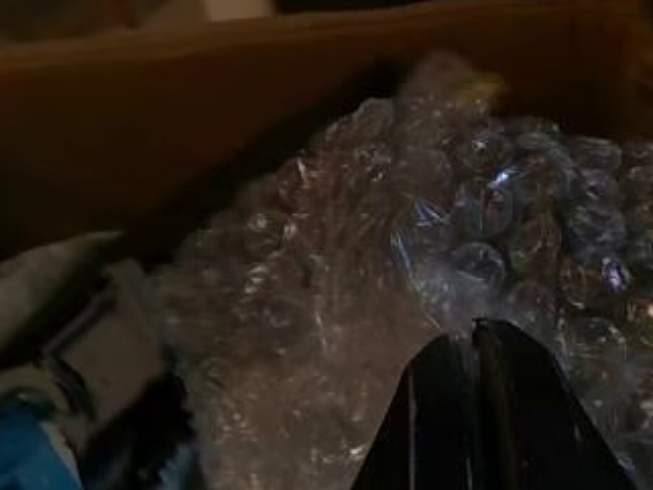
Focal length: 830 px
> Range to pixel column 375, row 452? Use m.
Approximately 0.085 metres.
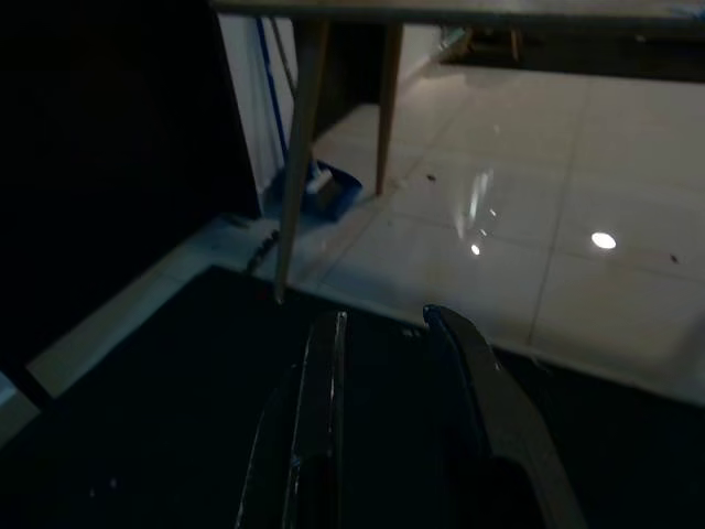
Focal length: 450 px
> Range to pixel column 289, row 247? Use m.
Approximately 1.114 metres.
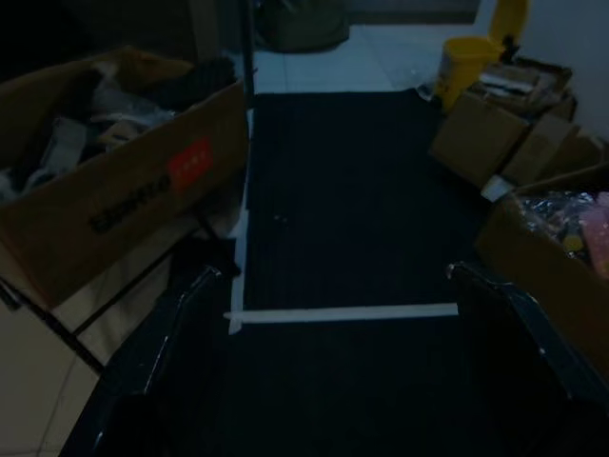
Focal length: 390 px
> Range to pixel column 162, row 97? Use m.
Approximately 0.725 metres.
